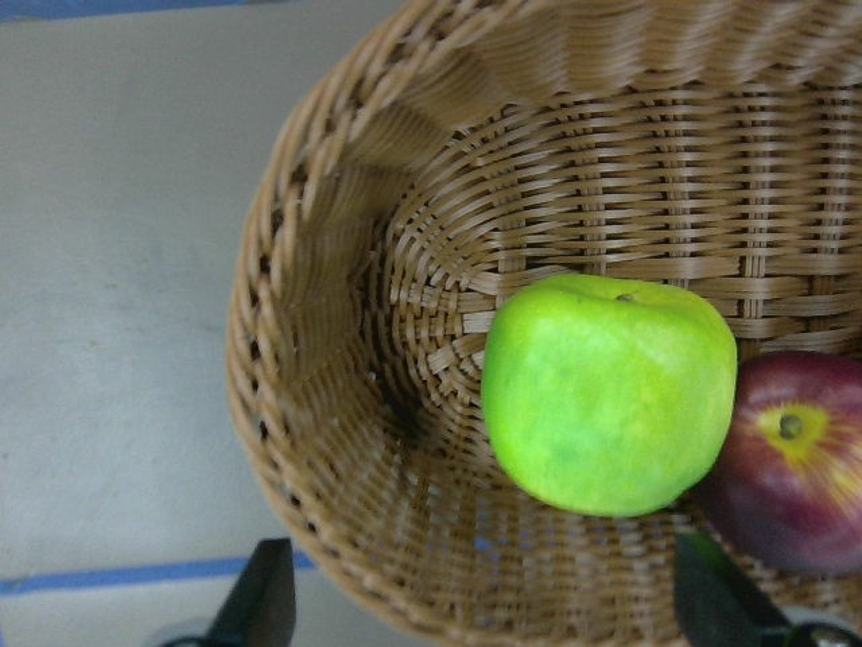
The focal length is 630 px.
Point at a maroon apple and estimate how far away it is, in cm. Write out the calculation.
Position in the image: (779, 492)
Opposite edges: (777, 352), (777, 568)
Apparent size = 568 - 352 = 216 px
Actual size ≈ 7.3 cm
Depth = focal length * actual size / apparent size = 630 * 7.3 / 216 = 21.3 cm
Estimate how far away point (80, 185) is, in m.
0.24
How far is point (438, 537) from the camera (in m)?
0.24
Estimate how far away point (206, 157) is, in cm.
23.6
